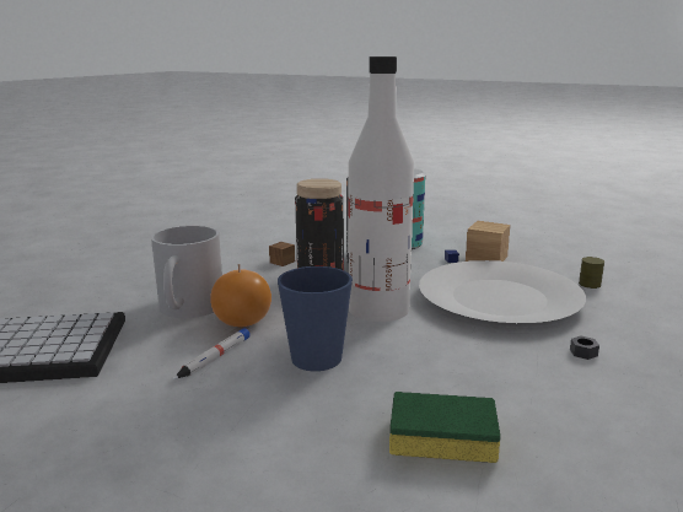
- Give me the range from the camera to the sponge @ <445, 427>. [centimetres]
= 48.9
- Tell me the distance from the viewpoint to the cup @ <315, 314>. [centimetres]
= 59.7
- Depth of pixel <576, 317> minus depth of pixel <38, 405>? [centimetres]
= 17.0
- Give the depth of pixel <453, 253> relative to the camera. [centimetres]
= 92.5
